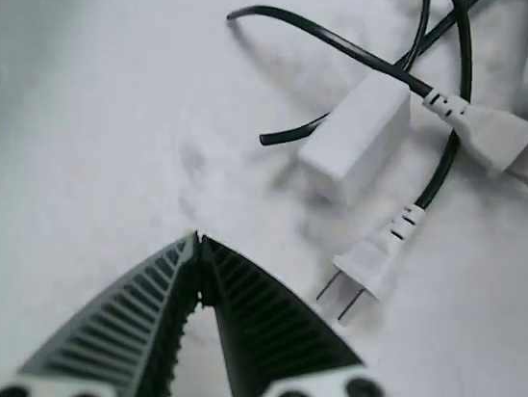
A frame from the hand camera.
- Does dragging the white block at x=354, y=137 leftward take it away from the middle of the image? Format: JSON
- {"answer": "no"}
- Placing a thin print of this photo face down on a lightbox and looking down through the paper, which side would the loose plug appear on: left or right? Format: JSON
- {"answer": "left"}
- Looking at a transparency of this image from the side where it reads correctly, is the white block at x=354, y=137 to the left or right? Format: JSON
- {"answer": "right"}
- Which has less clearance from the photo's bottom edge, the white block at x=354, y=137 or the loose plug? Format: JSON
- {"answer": "the loose plug"}
